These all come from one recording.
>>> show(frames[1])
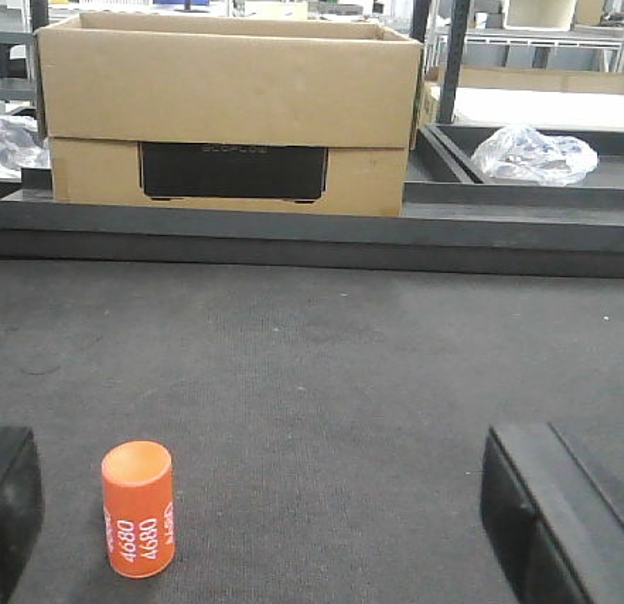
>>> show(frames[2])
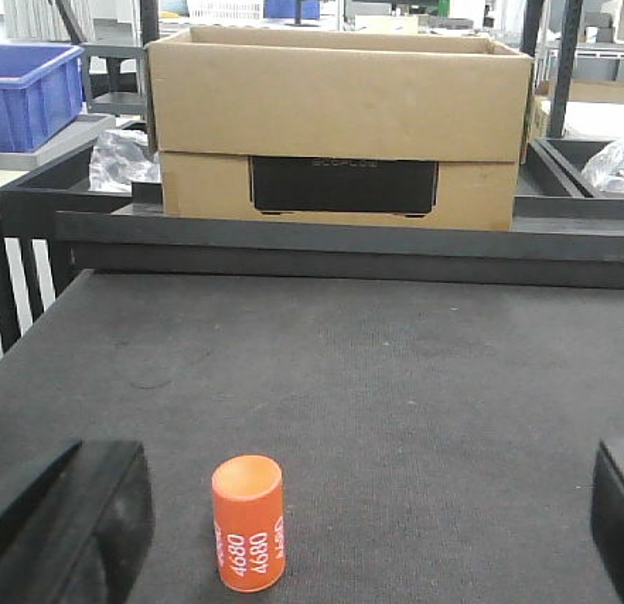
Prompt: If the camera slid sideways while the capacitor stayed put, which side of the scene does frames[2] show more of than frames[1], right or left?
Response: left

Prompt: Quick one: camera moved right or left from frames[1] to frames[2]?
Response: left

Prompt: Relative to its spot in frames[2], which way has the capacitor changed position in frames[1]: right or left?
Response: left

